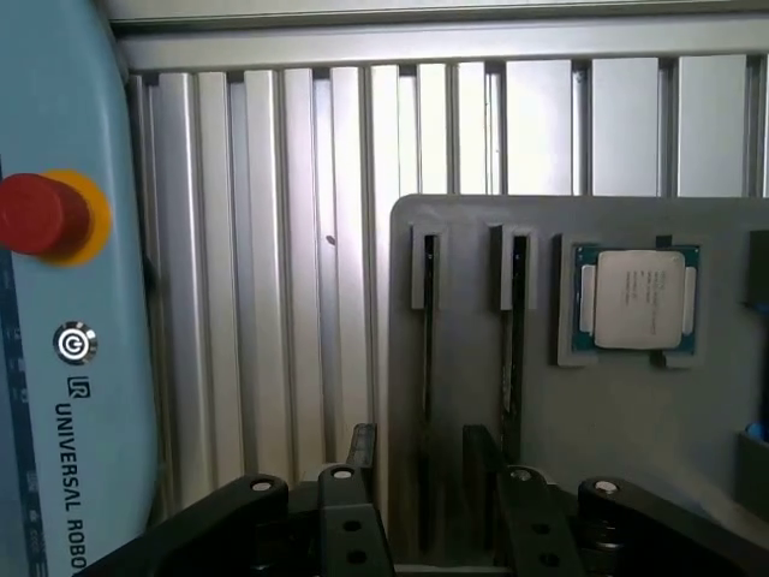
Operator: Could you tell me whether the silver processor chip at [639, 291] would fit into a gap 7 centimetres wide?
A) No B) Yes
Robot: B
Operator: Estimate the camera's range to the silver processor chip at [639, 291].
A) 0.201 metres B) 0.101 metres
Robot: A
